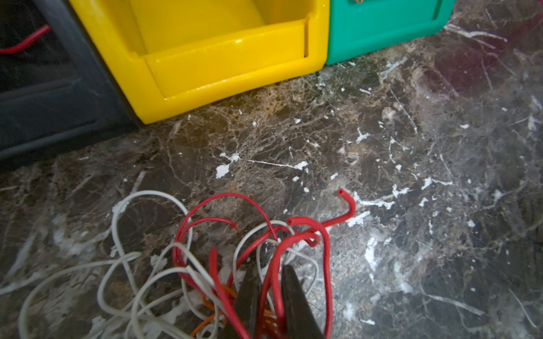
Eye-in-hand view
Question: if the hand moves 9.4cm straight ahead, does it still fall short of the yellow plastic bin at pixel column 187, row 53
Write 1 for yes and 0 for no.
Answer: 0

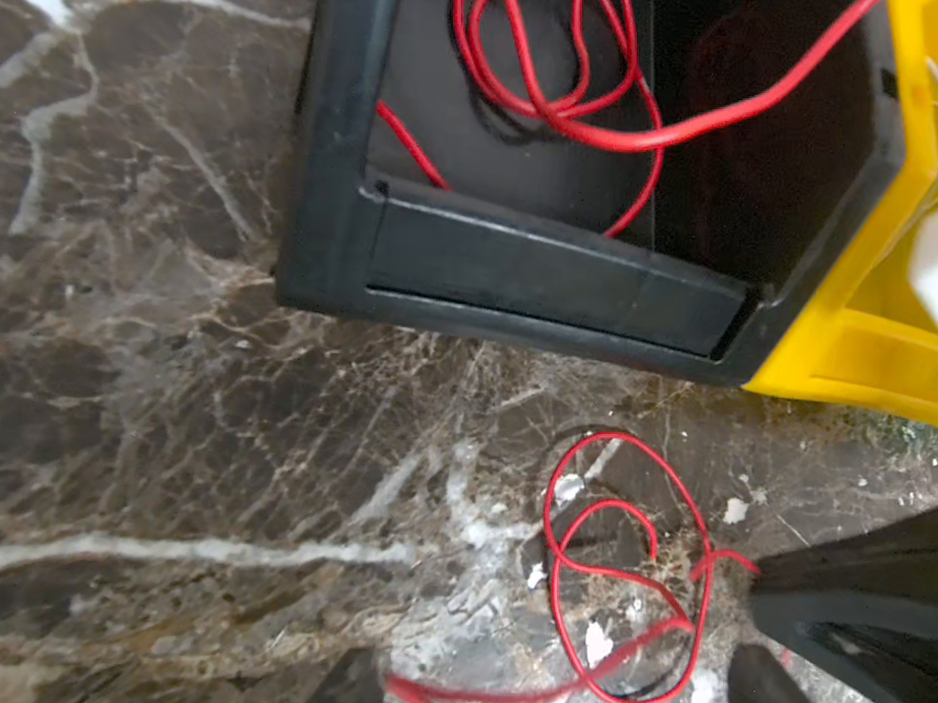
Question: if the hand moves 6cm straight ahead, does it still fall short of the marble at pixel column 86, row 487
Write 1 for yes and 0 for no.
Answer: 0

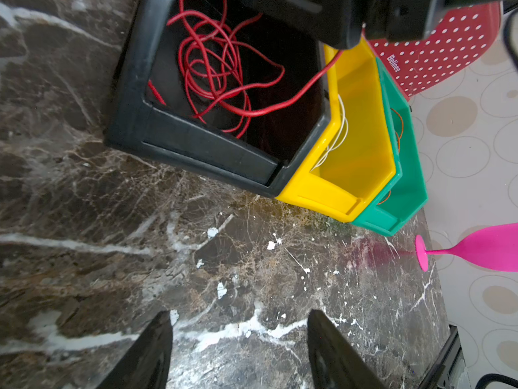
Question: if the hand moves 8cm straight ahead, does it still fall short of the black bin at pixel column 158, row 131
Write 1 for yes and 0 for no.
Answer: 0

